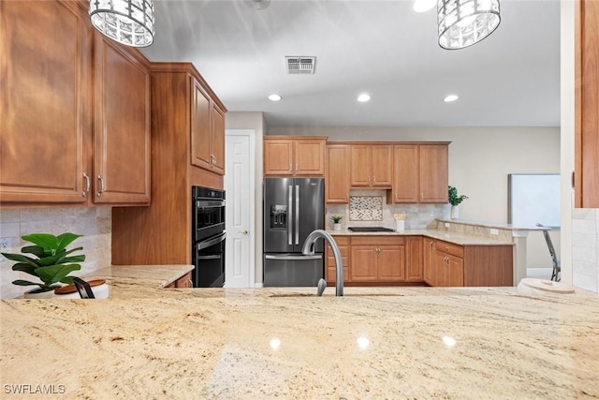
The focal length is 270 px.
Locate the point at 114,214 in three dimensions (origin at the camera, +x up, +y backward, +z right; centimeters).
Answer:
(-10, -192, -131)

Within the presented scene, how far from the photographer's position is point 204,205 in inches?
83.0

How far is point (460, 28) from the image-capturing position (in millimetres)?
1250

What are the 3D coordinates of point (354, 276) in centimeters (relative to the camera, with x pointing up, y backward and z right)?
(-111, -390, 79)

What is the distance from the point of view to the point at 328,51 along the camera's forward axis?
2311mm

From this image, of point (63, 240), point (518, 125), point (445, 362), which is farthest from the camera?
point (518, 125)

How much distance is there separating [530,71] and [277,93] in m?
2.66

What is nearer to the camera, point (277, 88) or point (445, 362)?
point (445, 362)

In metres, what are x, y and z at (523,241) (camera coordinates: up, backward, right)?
(-0.42, -2.77, 2.30)

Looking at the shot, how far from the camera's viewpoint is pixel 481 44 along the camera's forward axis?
7.34ft

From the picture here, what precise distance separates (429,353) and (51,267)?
1.39 metres

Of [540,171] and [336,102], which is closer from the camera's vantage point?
[336,102]

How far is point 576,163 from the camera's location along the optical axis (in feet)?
2.47

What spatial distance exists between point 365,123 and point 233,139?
2.21m

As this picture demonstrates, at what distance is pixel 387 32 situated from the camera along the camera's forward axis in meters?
2.06

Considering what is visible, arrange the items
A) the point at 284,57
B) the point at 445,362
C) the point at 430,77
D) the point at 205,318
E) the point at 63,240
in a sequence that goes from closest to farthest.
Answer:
the point at 445,362, the point at 205,318, the point at 63,240, the point at 284,57, the point at 430,77

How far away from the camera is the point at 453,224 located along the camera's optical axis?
156 inches

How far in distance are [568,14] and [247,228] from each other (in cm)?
356

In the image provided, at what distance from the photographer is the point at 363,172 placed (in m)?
4.29

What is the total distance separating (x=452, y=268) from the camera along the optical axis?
311cm

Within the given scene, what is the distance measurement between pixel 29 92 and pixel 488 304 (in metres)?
1.69

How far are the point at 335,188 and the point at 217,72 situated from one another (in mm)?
2380

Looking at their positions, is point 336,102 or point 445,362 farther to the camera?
point 336,102
